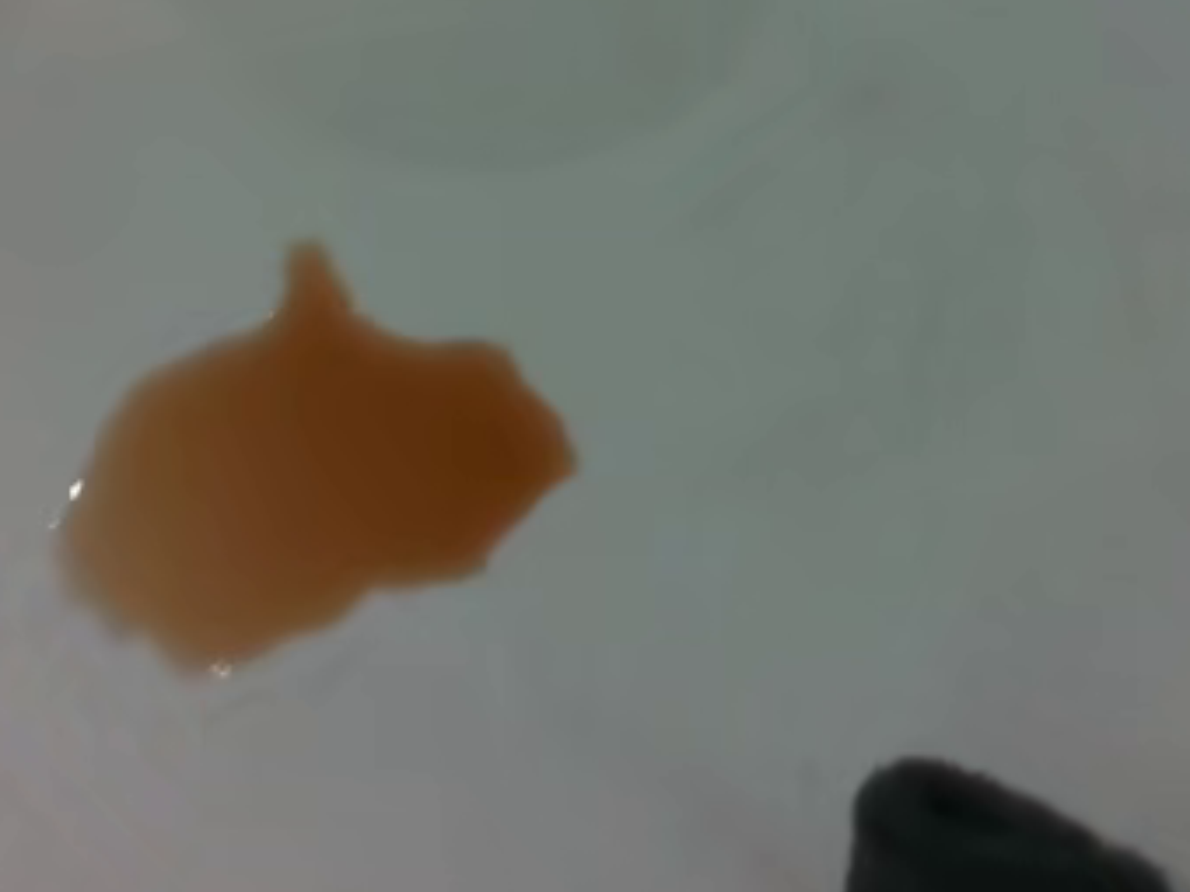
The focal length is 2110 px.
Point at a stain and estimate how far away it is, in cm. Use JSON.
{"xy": [316, 463], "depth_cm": 26.8}
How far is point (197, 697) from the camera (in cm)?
25.5
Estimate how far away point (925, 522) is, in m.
0.263
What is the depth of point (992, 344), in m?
0.273
